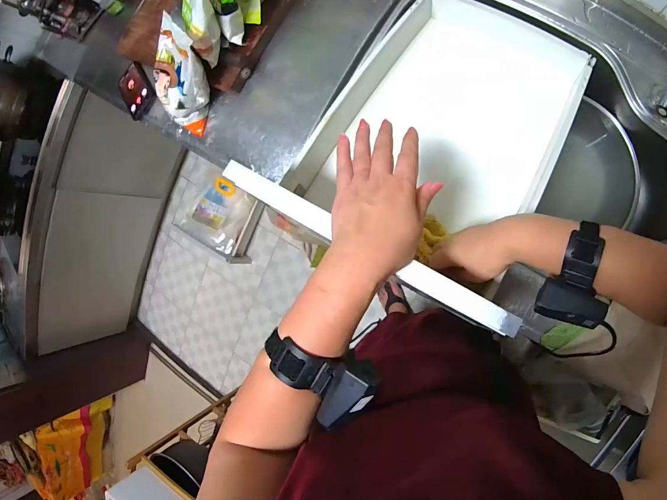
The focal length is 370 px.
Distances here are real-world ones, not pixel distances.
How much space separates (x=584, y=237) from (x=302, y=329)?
267 millimetres

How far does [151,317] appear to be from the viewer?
6.015ft

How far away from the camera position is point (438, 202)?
50.2 centimetres

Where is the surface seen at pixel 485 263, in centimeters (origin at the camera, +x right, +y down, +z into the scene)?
(15.8, 1.4, 35.7)

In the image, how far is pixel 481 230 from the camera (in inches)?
14.54

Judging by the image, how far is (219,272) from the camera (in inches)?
63.52

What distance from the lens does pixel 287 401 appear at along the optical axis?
291 millimetres

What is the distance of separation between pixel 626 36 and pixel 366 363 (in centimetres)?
64.3

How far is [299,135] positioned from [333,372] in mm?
414

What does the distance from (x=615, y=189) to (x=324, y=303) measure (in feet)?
1.903

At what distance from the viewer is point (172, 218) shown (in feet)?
5.561

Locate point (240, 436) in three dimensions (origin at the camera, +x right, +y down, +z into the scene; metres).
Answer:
(-0.089, 0.162, 0.288)

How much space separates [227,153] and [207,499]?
0.543 meters

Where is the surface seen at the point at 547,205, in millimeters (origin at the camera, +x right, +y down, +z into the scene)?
(411, -89, 619)

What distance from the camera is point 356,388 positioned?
272 mm

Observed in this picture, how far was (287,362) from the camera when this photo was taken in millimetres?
291

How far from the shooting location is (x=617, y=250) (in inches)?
9.99
